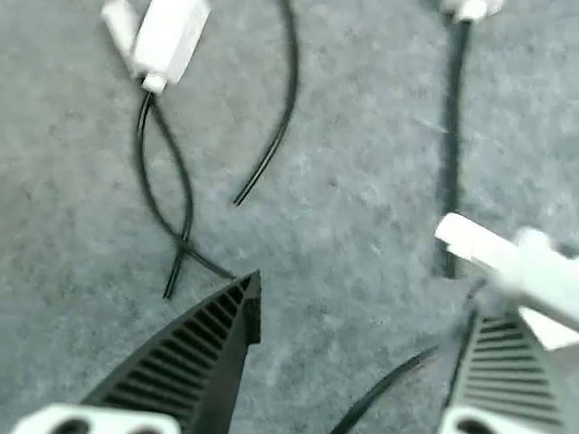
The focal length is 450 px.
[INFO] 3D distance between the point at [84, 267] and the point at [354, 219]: 14.3 cm
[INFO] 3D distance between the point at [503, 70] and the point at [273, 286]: 15.2 cm
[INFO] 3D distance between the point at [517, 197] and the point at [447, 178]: 3.1 cm
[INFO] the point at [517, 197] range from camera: 20.8 cm
